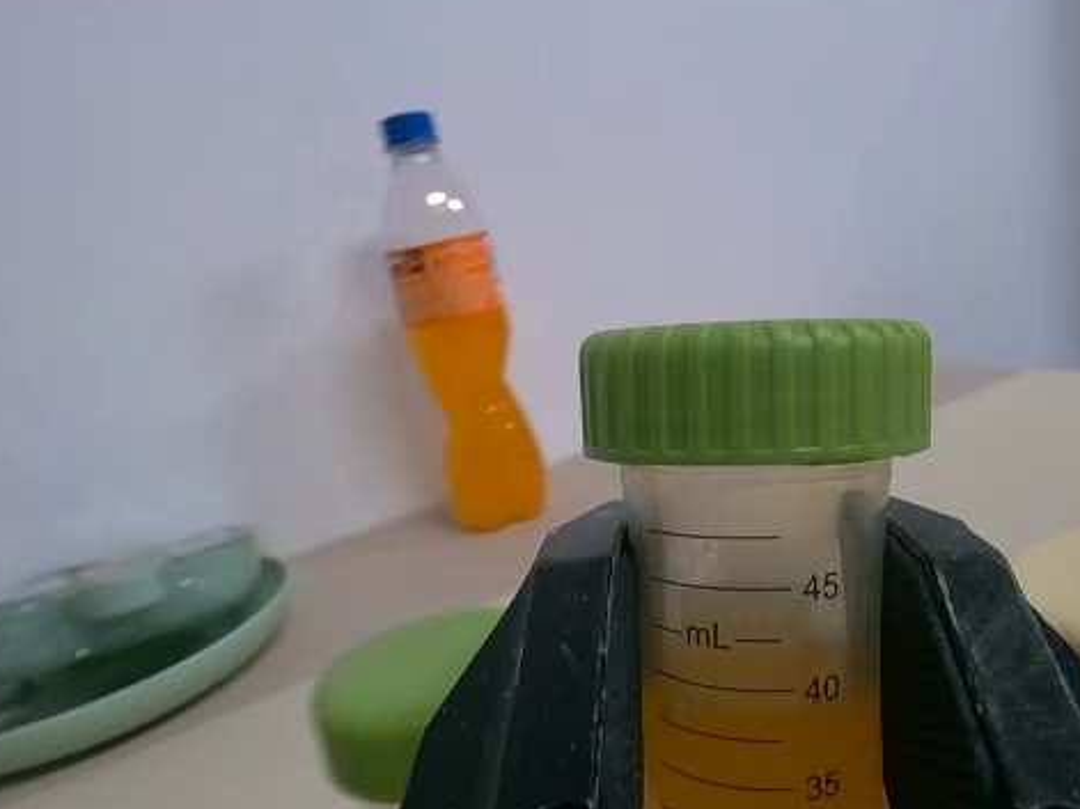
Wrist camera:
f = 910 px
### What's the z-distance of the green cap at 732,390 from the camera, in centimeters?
~7.5cm

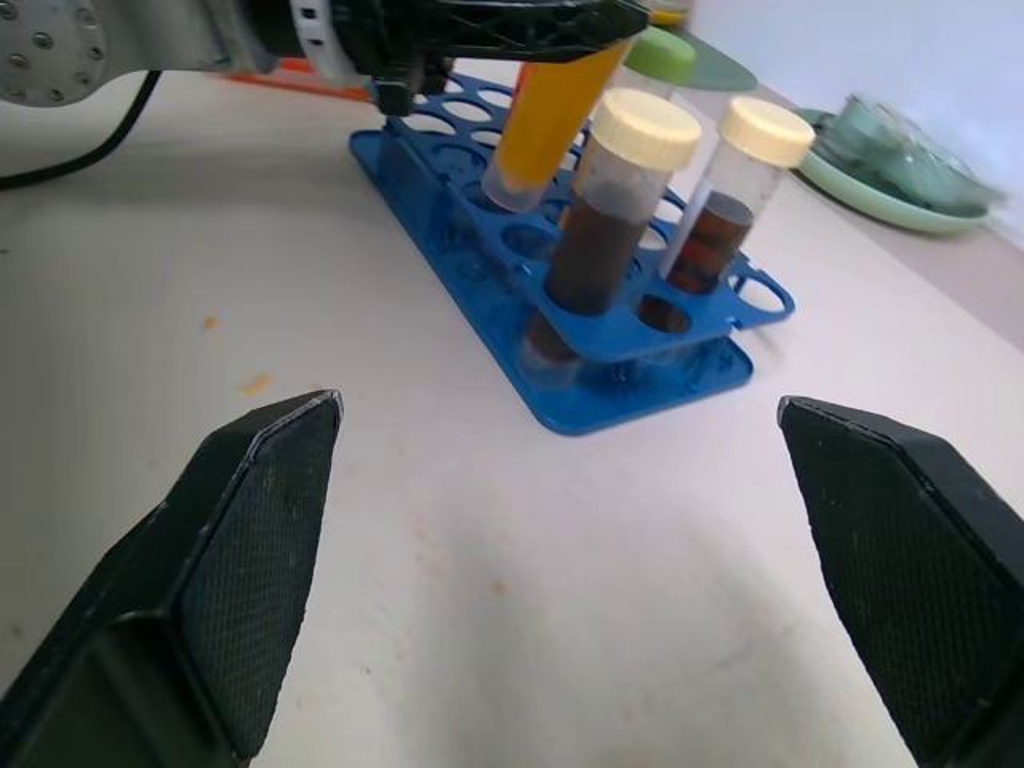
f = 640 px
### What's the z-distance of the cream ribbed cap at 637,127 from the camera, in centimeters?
~19.3cm

